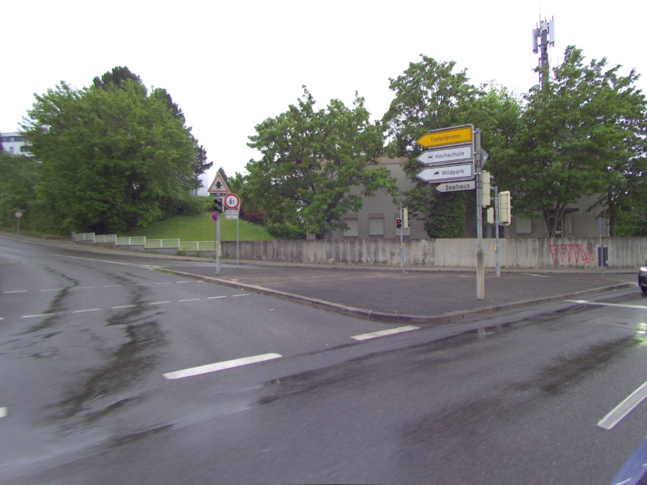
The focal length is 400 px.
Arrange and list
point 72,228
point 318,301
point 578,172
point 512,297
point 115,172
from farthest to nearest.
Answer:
point 72,228 → point 115,172 → point 578,172 → point 512,297 → point 318,301

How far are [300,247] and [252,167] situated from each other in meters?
7.65

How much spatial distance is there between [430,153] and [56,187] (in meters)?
38.4

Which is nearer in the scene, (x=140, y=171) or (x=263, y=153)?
(x=263, y=153)

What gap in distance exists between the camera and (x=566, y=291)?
11342 mm

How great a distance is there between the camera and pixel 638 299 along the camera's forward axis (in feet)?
33.8

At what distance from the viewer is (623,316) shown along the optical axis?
796 cm

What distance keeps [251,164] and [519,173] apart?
19388 millimetres

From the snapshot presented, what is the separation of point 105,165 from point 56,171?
151 inches

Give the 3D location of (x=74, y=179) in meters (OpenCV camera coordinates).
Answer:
(-22.25, -5.44, 36.71)

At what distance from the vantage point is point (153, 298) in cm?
1026

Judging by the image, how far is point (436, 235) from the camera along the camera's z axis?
87.3 ft

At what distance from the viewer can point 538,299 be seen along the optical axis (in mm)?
9923

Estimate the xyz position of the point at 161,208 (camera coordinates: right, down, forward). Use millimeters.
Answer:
(-19121, -3918, 48203)

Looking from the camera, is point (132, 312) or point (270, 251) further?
point (270, 251)

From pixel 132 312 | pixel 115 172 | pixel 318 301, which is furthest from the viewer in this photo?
pixel 115 172

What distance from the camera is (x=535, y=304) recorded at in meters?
9.66

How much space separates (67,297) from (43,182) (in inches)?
1632

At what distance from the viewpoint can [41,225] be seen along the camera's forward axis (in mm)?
47201

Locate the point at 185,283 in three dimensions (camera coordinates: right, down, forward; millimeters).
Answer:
(-4500, 1301, 13362)

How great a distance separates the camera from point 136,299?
32.2ft

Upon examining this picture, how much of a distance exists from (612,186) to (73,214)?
46178mm

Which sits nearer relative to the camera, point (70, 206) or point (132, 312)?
point (132, 312)
